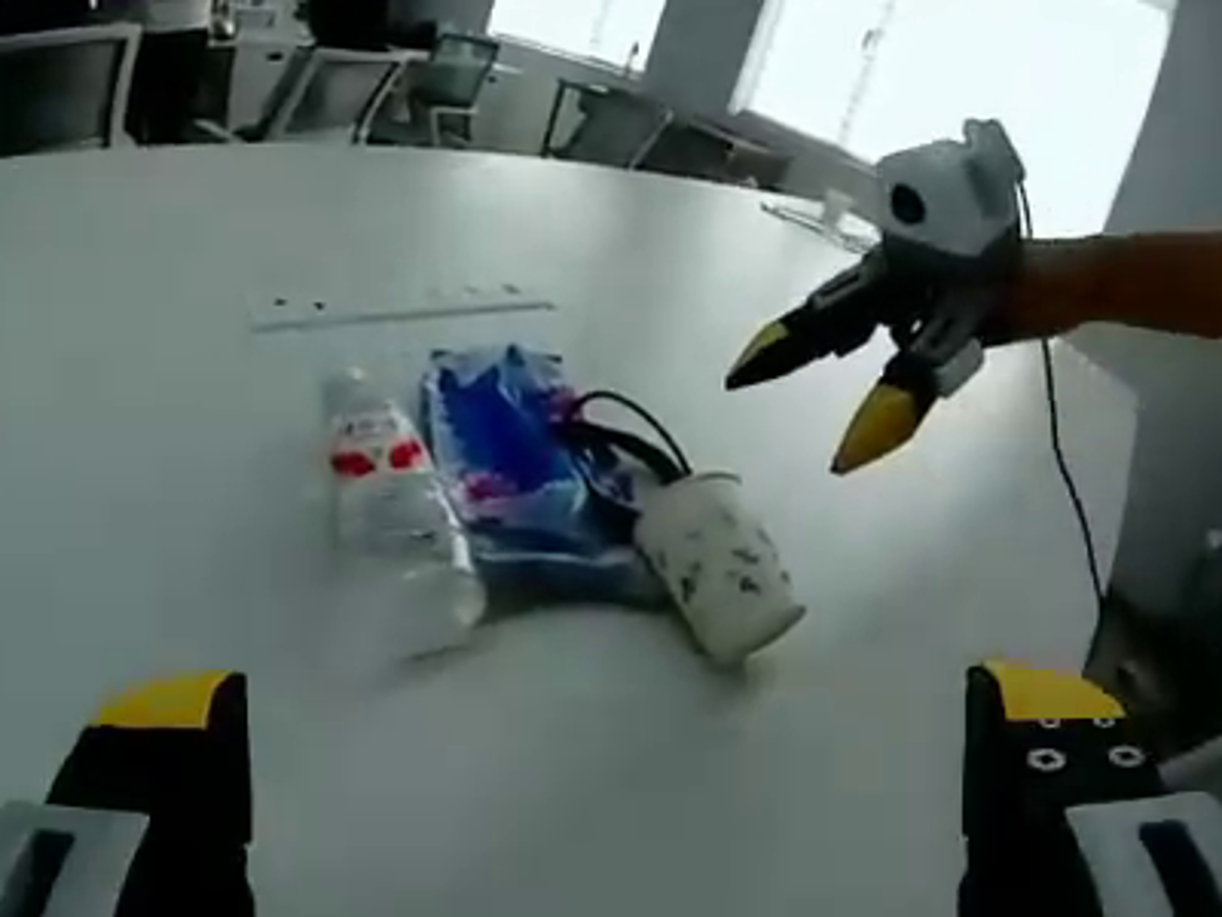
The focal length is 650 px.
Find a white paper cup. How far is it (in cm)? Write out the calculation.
Position in the image: (701, 536)
Edges: (671, 591), (768, 540)
Apparent size = sqrt((768 - 671)**2 + (591 - 540)**2) = 110 px
Real size ~ 5.4 cm
Distance = focal length * real size / apparent size = 650 * 5.4 / 110 = 31.9 cm
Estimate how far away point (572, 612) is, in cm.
31.4
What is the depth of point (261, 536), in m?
0.29
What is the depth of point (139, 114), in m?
1.97
